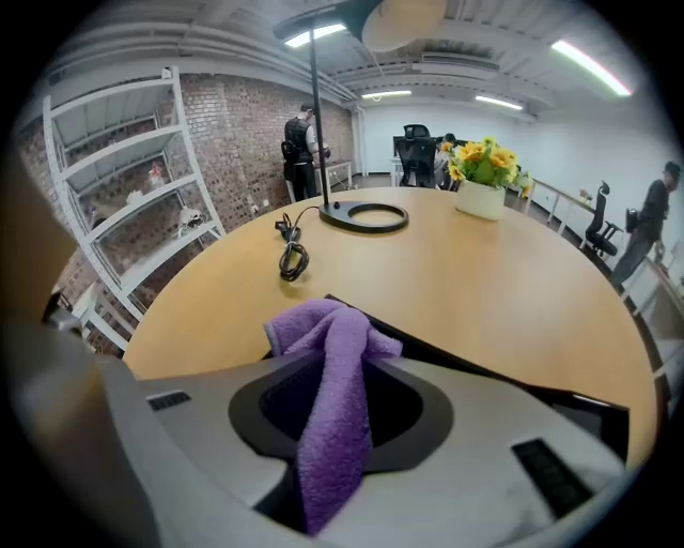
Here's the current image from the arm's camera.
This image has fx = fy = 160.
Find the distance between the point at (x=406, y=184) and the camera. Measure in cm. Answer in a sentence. From the lens, the point at (x=406, y=184) is about 169.9 cm away.
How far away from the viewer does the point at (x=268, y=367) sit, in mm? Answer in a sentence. The depth of the point at (x=268, y=367) is 70 mm.
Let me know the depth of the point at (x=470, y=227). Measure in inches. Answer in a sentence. The distance between the lens and the point at (x=470, y=227) is 10.6 in.
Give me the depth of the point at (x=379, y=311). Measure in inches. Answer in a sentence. The point at (x=379, y=311) appears at a camera distance of 6.1 in.
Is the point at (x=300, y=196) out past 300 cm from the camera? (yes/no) No.
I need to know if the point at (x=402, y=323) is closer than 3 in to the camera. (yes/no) No.
